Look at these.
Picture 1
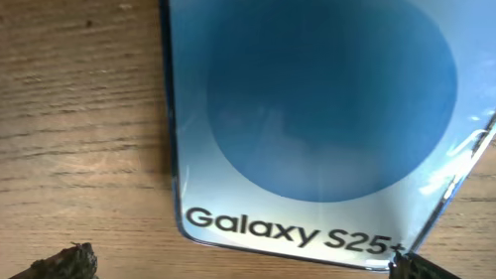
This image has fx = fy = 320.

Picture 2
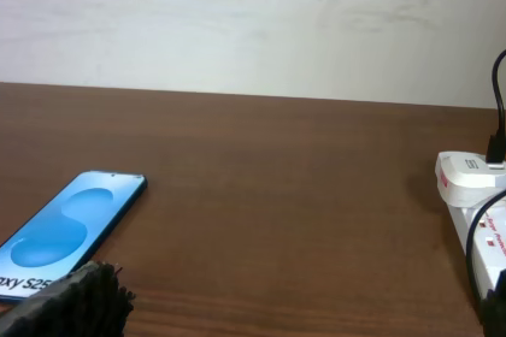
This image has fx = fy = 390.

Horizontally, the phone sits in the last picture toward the left.
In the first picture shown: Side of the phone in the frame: right.
